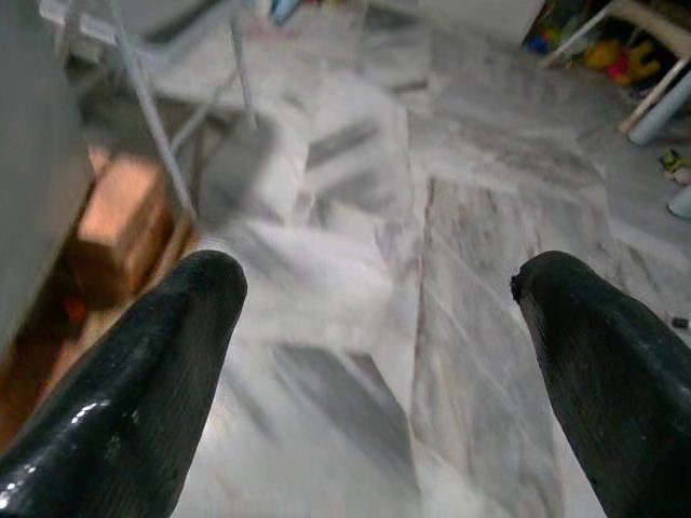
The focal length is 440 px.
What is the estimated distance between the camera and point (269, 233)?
41.85 inches

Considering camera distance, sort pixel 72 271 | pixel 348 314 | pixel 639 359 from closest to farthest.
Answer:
pixel 639 359, pixel 72 271, pixel 348 314

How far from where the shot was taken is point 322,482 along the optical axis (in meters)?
0.76

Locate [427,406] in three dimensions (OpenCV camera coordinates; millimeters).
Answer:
(169, 312, 890)

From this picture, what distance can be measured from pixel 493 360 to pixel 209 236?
71.2 centimetres

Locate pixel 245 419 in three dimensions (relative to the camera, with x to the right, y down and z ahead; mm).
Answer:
(-180, 301, 792)

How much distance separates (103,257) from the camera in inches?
29.83

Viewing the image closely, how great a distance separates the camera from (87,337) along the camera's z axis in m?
0.81

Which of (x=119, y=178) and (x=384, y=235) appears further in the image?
(x=384, y=235)

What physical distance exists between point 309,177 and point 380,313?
0.46 meters

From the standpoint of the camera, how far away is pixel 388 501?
30.21 inches

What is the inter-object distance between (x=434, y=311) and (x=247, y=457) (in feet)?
1.71

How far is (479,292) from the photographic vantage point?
1.11 meters

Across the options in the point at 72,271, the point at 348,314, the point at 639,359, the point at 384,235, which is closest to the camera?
the point at 639,359

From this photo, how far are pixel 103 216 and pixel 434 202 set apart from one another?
2.854ft

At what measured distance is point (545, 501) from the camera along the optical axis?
82.9 centimetres

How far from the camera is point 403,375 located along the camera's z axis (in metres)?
0.92

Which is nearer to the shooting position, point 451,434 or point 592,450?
point 592,450

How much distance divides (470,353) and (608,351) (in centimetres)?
97.6

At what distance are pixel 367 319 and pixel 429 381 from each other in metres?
0.19

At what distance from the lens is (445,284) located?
3.598 ft

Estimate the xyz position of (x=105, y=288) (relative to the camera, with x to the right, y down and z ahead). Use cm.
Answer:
(-46.0, 6.6, 83.5)

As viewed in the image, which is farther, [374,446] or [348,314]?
[348,314]
